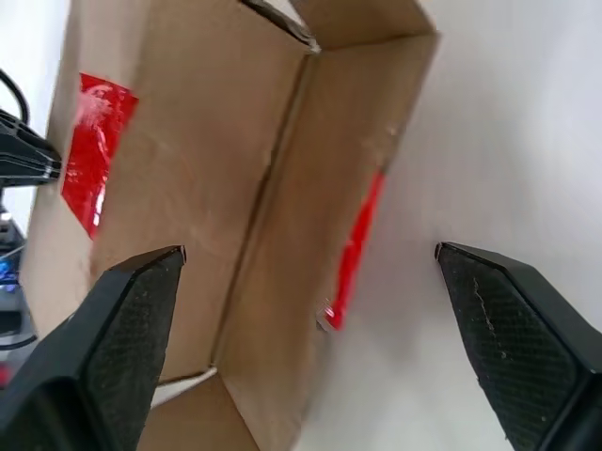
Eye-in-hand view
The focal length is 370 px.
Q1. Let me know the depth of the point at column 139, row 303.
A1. About 7.2 cm.

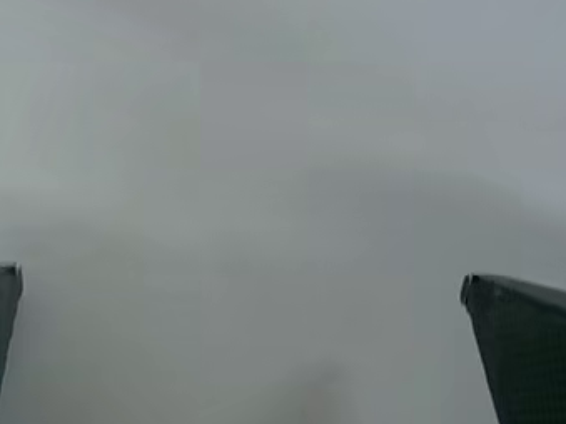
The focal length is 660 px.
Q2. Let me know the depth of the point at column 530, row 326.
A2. About 8.6 cm.

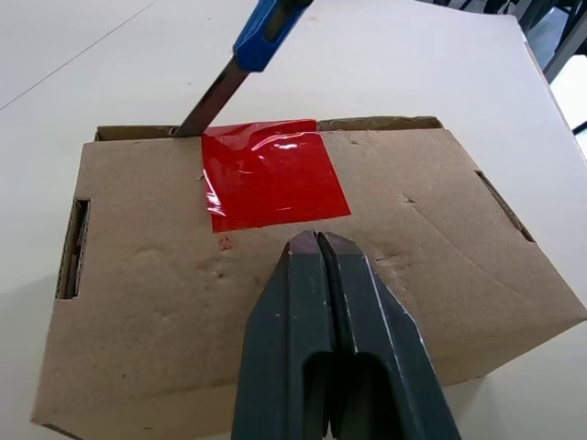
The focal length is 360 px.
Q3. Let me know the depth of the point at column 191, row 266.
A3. About 9.7 cm.

